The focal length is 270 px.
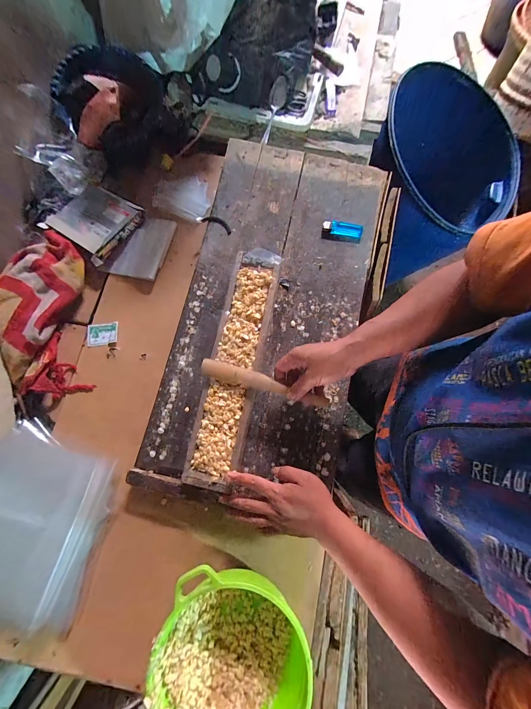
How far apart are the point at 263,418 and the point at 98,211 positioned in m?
0.57

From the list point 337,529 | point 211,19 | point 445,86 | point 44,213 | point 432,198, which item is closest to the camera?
point 337,529

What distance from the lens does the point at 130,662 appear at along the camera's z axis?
17.31 inches

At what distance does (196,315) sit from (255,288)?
0.428ft

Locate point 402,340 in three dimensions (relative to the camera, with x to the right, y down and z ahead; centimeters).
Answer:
(19.2, -2.0, 38.1)

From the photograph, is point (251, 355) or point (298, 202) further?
point (298, 202)

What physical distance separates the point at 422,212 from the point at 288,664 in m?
1.05

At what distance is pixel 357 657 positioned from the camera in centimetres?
47.1

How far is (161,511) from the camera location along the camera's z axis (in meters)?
0.49

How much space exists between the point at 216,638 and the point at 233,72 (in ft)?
3.56

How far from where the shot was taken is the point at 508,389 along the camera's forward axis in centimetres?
24.1

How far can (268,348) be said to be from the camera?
51.8 centimetres

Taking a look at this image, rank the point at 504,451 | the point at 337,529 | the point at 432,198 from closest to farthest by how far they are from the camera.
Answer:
the point at 504,451, the point at 337,529, the point at 432,198

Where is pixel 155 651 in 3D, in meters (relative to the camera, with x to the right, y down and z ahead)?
(-0.146, 0.394, 0.361)

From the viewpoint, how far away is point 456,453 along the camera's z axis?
284mm

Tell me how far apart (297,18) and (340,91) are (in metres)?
0.17

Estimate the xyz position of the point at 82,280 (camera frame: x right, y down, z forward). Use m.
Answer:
(-0.381, -0.153, 0.564)

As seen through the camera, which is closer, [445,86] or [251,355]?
[251,355]

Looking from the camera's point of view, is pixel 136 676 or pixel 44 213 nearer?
pixel 136 676

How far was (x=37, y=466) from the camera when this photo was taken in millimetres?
485

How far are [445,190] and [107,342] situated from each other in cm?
132.6

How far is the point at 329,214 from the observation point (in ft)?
1.92

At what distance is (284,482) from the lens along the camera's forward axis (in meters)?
0.43
